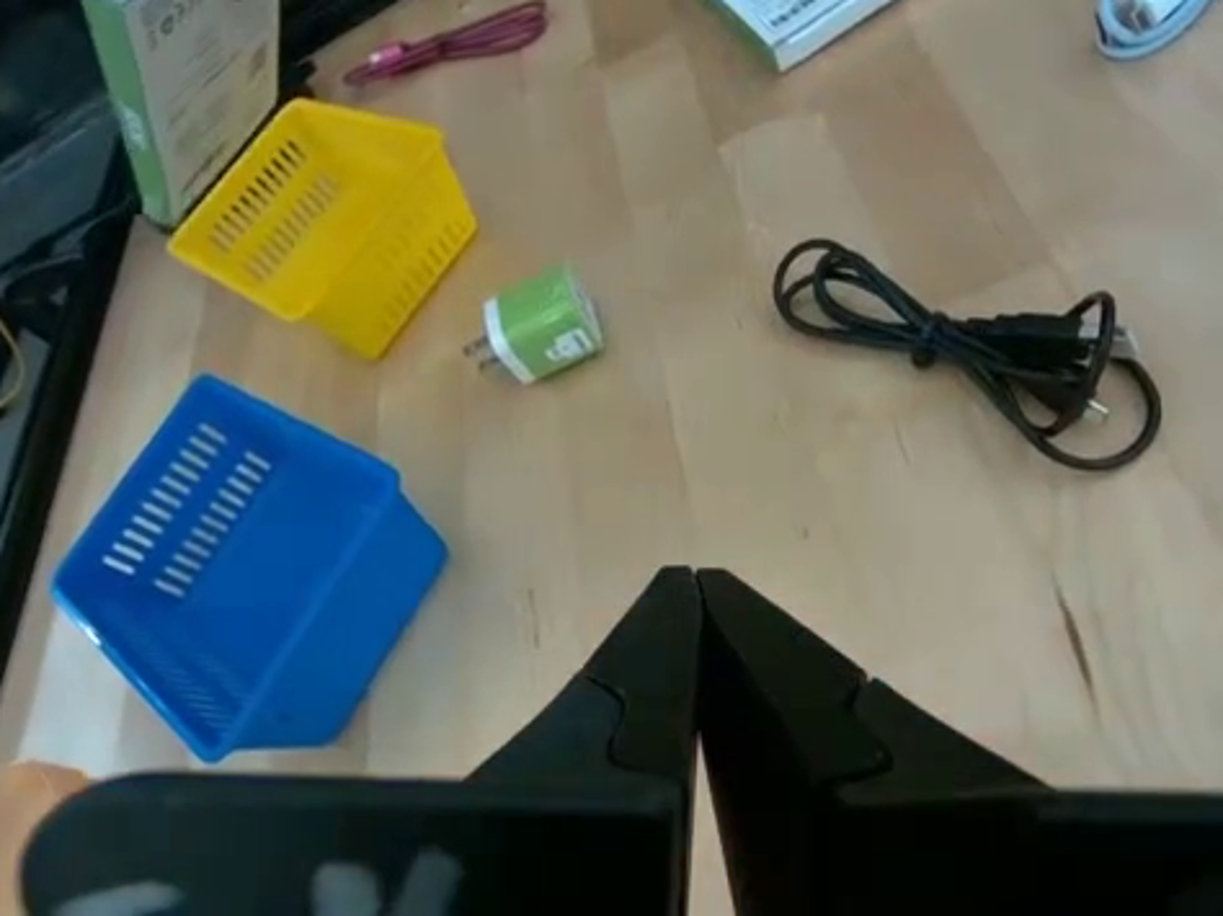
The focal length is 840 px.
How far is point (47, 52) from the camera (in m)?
3.349
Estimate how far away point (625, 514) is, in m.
0.307
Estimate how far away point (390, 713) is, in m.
0.310
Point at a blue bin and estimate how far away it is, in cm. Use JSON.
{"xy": [248, 571], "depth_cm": 38.1}
